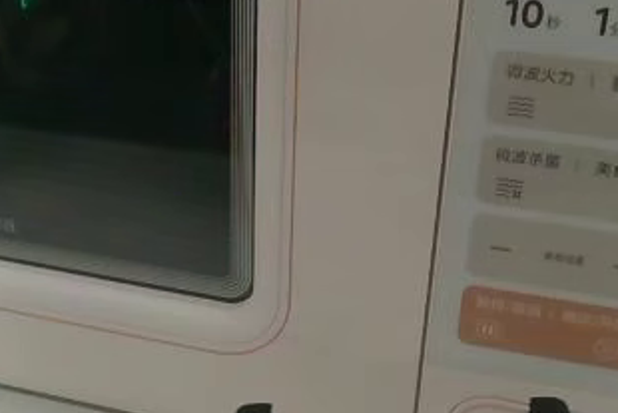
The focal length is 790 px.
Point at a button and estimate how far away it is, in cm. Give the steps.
Position in the image: (539, 92)
Opposite edges: (588, 134), (597, 63)
Span in the image = √((597 − 588)² + (134 − 63)²) = 72 px
Real span ≈ 2.1 cm
Distance = focal length × real span / span in the image = 790 × 2.1 / 72 = 23.0 cm
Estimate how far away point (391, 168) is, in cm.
25.1
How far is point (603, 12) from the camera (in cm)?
22.0
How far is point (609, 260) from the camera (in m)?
0.246
